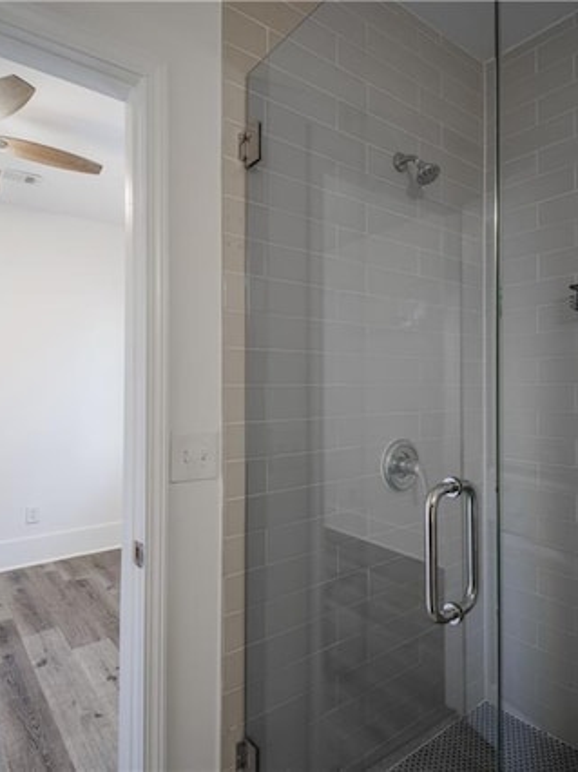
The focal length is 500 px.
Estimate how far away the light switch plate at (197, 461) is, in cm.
130.8
